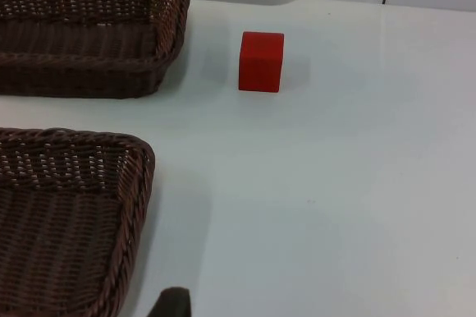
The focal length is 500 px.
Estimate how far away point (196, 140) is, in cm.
54.8
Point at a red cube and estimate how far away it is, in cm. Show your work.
Pixel: (261, 48)
Edge pixels: (259, 90), (262, 33)
Size in the image = √((262 - 259)² + (90 - 33)²) = 57 px
Physical size ≈ 6.6 cm
Distance from the camera = focal length · physical size / size in the image = 500 · 6.6 / 57 = 57.9 cm
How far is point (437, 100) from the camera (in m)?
0.581
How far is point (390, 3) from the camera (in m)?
0.715
